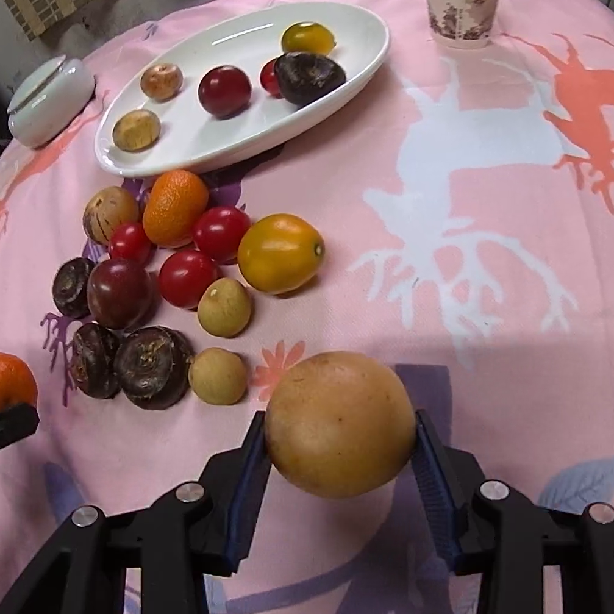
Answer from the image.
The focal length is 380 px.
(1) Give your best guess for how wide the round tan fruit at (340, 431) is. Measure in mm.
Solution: Best guess: 44 mm.
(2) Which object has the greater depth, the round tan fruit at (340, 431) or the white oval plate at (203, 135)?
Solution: The white oval plate is the more distant one.
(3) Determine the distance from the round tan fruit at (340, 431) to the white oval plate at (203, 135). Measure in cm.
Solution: Around 24.7 cm.
